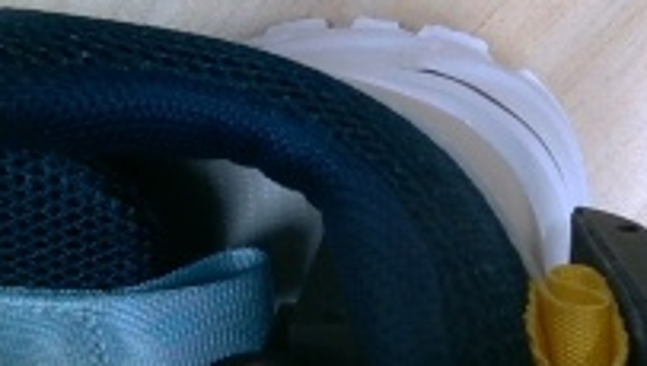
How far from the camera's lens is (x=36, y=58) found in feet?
0.274

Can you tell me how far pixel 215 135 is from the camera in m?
0.082

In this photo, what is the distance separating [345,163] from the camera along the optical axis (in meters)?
0.080

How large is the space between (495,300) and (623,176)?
3.78 inches

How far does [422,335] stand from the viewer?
7.3 cm

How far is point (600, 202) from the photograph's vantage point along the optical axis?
157 mm

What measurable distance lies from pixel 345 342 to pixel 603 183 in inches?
4.00

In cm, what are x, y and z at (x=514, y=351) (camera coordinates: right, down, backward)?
(2.1, 1.9, -7.4)

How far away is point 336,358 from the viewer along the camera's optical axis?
0.258 ft

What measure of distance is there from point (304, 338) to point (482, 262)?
2.2cm

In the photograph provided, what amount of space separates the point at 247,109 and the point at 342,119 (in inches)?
0.43

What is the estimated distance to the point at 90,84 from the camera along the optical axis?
0.269ft

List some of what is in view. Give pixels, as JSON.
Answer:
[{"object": "shoe", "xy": [58, 237]}]

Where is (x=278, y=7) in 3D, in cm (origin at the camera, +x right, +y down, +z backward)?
(-0.9, -3.6, -14.8)

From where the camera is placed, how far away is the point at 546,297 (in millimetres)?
77
